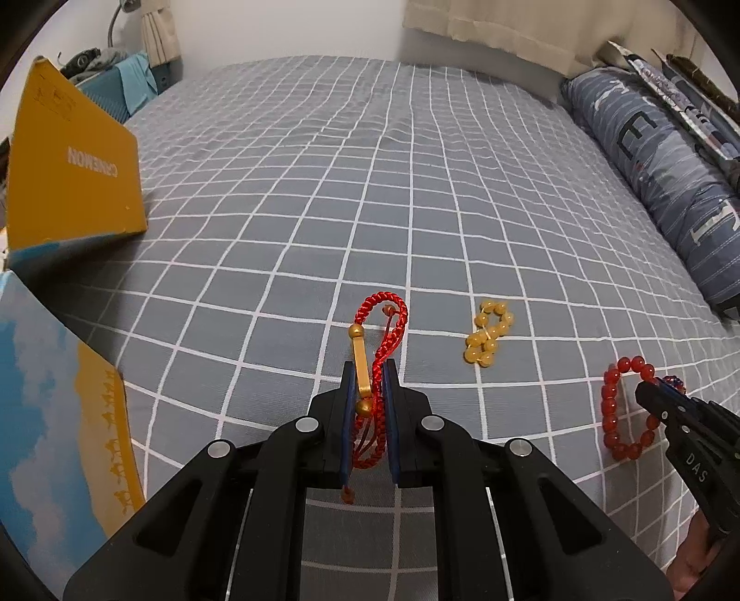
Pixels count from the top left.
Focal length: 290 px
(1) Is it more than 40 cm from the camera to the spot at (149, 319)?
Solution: no
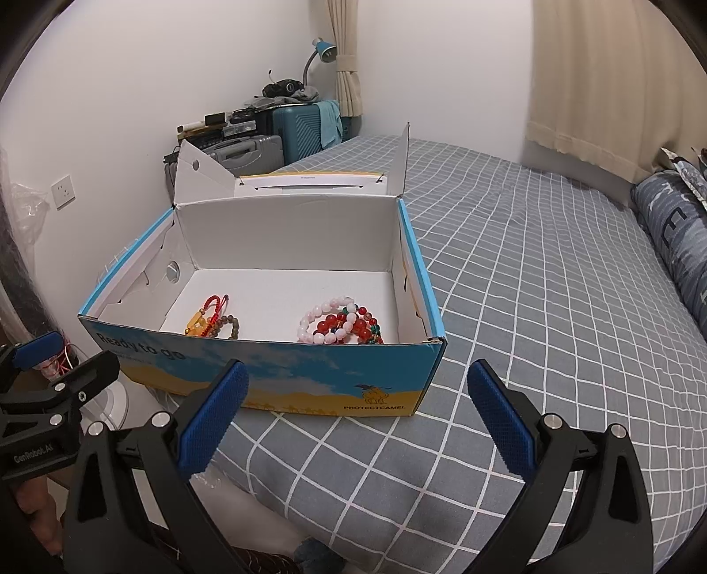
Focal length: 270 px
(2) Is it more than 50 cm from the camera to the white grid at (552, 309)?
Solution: no
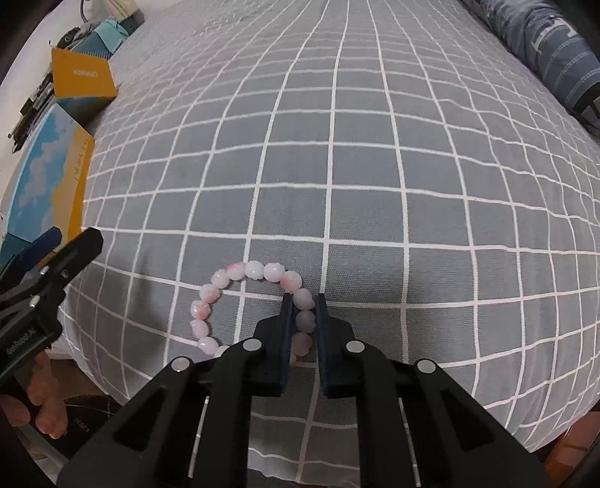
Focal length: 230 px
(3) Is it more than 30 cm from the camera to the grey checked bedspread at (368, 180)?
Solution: no
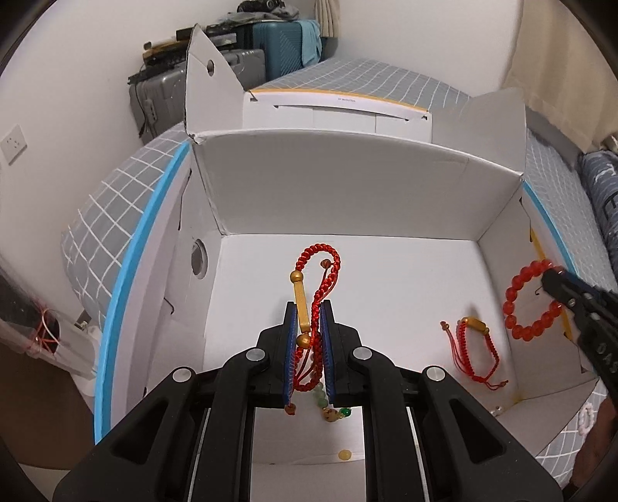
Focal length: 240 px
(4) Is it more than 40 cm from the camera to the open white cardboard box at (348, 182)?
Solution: no
